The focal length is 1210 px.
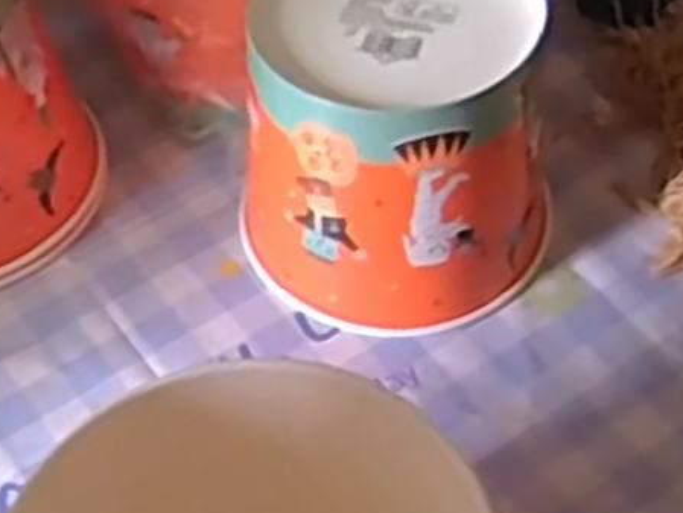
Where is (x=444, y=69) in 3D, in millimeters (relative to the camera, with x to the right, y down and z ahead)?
(44, -80, 526)

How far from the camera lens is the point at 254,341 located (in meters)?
0.599

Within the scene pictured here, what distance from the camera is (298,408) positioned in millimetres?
429

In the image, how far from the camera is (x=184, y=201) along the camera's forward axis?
26.04 inches

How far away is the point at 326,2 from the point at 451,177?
103 mm

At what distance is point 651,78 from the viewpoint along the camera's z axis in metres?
0.668

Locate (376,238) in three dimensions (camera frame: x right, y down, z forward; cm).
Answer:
(1.6, -0.8, 55.7)

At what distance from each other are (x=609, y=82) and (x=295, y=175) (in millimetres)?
234

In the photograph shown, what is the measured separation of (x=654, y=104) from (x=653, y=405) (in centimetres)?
18.9

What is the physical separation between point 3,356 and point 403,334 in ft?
0.657

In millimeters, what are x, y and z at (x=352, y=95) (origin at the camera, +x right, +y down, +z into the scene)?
(4, -68, 522)

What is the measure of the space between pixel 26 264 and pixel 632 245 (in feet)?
1.036

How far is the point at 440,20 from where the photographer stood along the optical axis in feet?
1.818

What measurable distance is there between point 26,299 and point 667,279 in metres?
0.327

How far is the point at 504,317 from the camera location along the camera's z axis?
606 millimetres

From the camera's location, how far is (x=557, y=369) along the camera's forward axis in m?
0.582

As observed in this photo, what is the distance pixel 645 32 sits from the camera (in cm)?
68.1

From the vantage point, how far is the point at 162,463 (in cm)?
50.5
